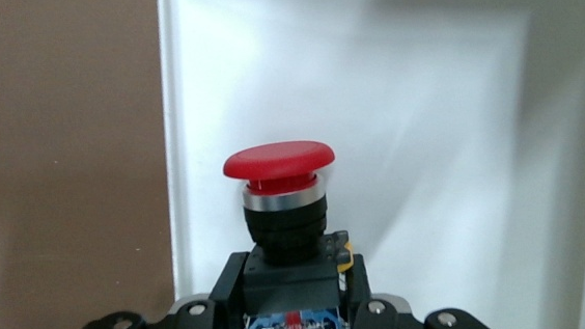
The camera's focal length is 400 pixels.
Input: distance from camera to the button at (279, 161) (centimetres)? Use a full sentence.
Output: From where the picture was taken, the button at (279, 161) is about 13 centimetres away.
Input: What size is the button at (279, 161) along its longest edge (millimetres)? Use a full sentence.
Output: The longest visible dimension of the button at (279, 161) is 38 millimetres.
